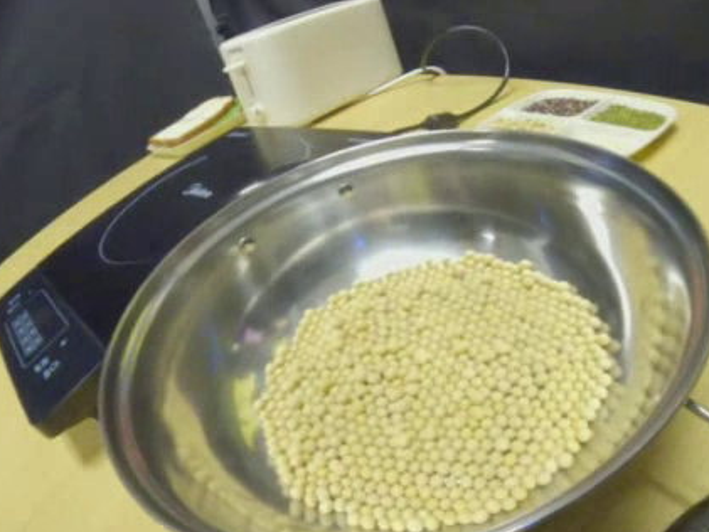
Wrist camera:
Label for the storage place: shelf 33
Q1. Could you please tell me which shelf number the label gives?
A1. The label gives shelf 33.

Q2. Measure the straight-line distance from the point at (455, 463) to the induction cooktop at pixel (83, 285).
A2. Roughly 32.9cm

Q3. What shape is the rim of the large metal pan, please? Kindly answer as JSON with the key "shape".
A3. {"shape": "round"}

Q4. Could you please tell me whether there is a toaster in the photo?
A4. Yes, there is.

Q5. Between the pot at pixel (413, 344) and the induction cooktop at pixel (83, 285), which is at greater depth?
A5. The induction cooktop

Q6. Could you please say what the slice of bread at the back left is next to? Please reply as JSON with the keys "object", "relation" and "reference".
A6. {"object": "slice of bread", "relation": "next to", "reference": "white toaster"}

